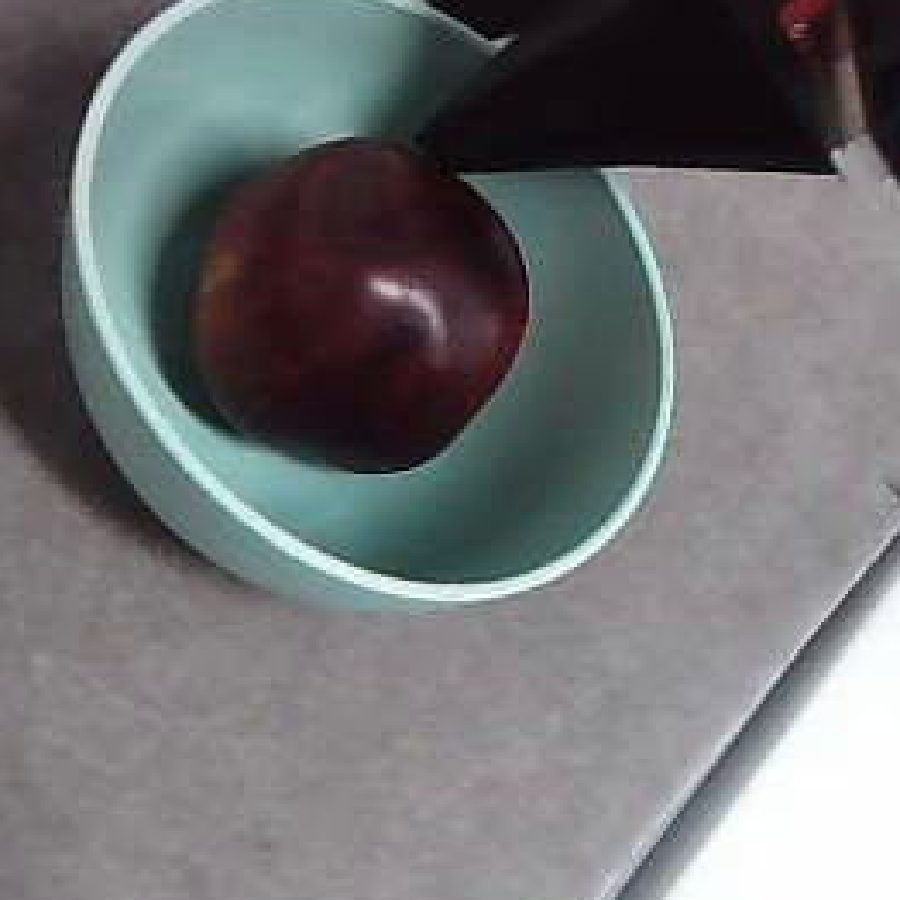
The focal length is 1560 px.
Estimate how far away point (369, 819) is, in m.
0.312
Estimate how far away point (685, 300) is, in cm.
39.2
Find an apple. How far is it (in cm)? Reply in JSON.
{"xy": [358, 290], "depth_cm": 27.4}
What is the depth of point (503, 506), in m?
0.311
